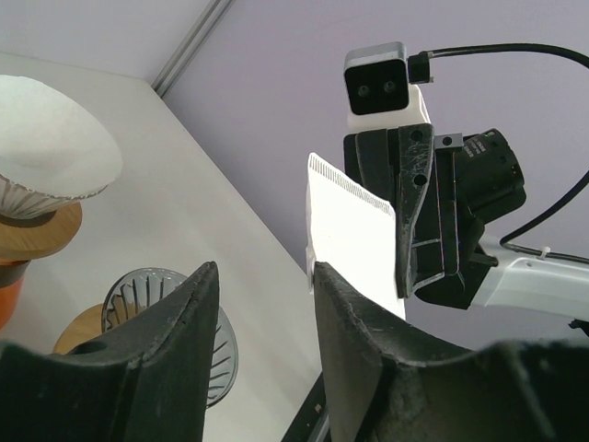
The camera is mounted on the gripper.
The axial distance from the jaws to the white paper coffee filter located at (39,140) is 14.1 cm.
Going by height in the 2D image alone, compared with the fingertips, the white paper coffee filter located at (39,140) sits higher.
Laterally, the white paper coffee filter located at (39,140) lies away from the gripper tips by 16.1 cm left.
